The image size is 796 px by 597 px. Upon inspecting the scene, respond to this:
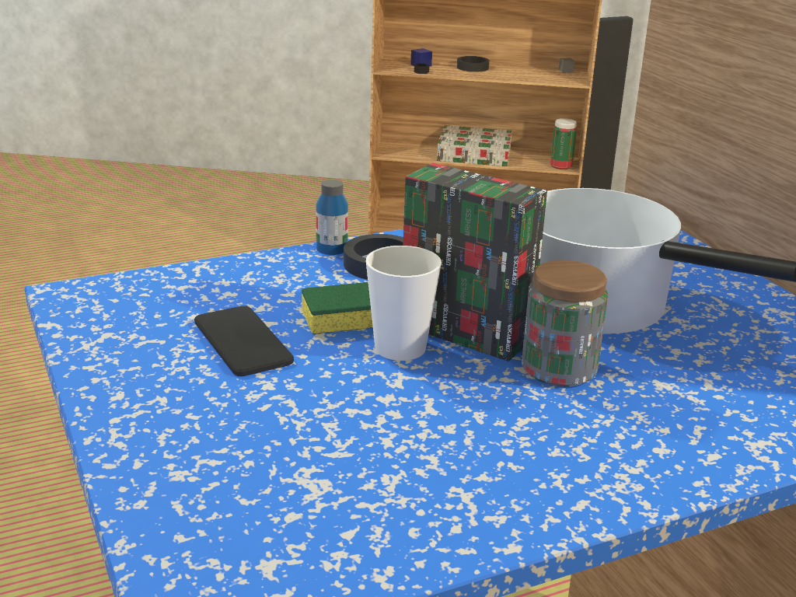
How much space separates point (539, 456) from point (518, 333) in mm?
203

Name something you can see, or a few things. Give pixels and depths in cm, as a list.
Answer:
- phone (243,340): 119.0 cm
- pot (637,266): 121.3 cm

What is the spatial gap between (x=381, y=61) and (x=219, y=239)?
1.043m

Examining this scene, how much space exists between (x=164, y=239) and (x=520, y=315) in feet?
8.932

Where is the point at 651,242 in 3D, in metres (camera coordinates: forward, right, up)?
(1.351, 0.335, 0.073)

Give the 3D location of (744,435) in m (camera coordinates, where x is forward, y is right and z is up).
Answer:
(1.062, 0.359, -0.142)

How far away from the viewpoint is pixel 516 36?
2.999 metres

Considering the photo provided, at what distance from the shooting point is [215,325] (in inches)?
48.10

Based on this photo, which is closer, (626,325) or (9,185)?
(626,325)

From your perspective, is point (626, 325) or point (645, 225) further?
point (645, 225)

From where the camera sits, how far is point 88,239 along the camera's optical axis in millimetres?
3687

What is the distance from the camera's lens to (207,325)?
1.221 meters

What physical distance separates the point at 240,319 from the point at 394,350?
0.656 feet

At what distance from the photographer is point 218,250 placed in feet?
11.917

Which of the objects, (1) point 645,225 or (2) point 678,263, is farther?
(2) point 678,263

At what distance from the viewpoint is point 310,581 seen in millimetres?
848

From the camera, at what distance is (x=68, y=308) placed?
1.267 m

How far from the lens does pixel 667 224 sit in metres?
1.315
